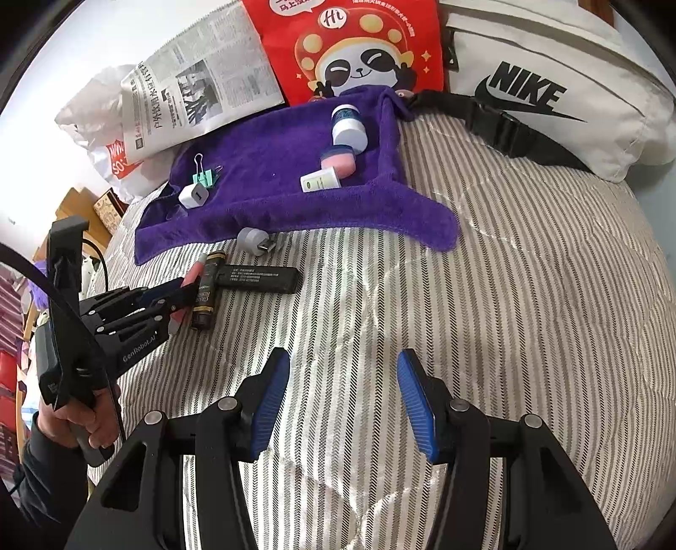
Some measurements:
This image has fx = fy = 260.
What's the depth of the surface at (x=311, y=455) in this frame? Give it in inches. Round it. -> Approx. 5 in
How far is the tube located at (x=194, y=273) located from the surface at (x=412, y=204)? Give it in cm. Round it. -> Approx. 21 cm
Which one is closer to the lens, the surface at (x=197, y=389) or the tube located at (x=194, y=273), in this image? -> The surface at (x=197, y=389)
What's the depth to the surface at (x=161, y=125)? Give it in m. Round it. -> Approx. 0.27 m
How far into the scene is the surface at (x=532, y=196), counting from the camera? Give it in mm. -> Approx. 184 mm
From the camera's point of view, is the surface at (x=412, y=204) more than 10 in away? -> No
